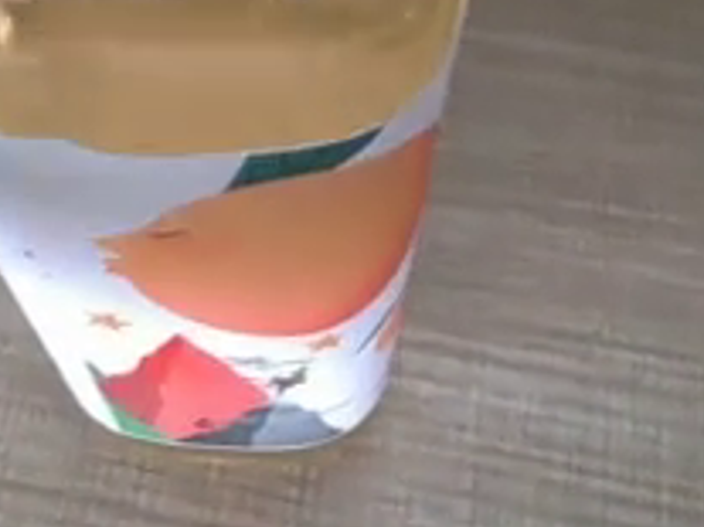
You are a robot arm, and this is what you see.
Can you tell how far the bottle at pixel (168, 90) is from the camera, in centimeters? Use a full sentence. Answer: From where the picture was taken, the bottle at pixel (168, 90) is about 8.8 cm away.
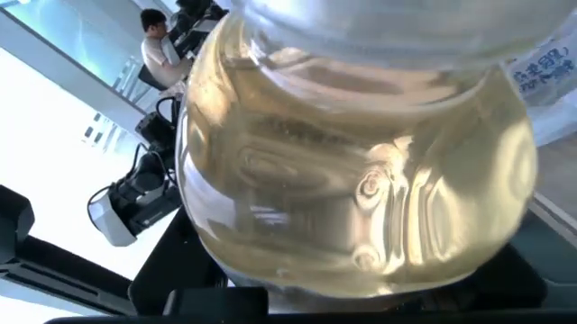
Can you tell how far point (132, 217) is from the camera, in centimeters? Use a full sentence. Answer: From where the picture was taken, point (132, 217) is about 70.5 cm away.
